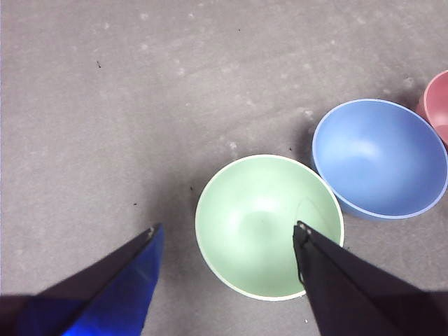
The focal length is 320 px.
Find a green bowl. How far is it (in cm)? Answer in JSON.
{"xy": [269, 225], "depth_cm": 39.2}
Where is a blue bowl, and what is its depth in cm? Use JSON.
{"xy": [381, 157], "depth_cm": 42.7}
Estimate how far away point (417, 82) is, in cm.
50.1
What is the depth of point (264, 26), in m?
0.563
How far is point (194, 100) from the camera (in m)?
0.491
